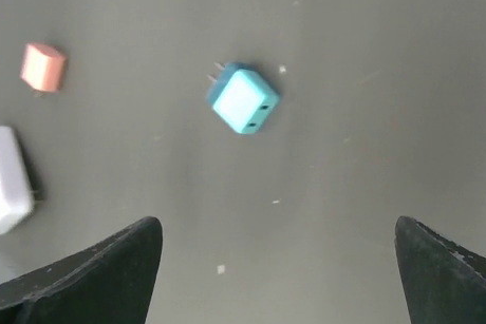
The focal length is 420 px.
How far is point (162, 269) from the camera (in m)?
0.419
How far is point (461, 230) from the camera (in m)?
0.268
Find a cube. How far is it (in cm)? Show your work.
Pixel: (42, 63)
Endpoints: (37, 90), (47, 46)
Span in the image = √((47 − 37)² + (90 − 46)²) = 45 px
Physical span ≈ 5.3 cm
Distance from the camera = focal length × physical span / span in the image = 420 × 5.3 / 45 = 49.5 cm
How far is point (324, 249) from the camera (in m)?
0.321
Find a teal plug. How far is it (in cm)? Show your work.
Pixel: (240, 96)
Endpoints: (219, 74), (264, 120)
Span in the image = √((264 − 219)² + (120 − 74)²) = 64 px
Physical span ≈ 5.1 cm
Distance from the camera = focal length × physical span / span in the image = 420 × 5.1 / 64 = 33.5 cm
